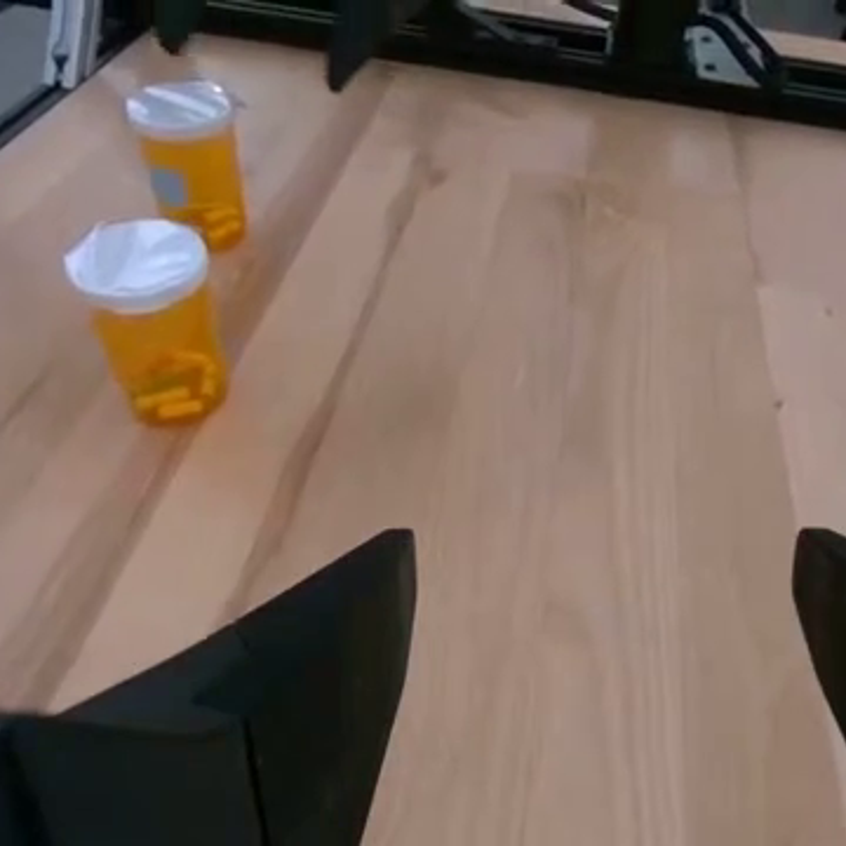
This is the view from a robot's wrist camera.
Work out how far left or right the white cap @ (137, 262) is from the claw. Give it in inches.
5.7 left
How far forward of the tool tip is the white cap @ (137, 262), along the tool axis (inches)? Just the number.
6.5
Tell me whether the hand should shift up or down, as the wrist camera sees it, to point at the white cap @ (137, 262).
up
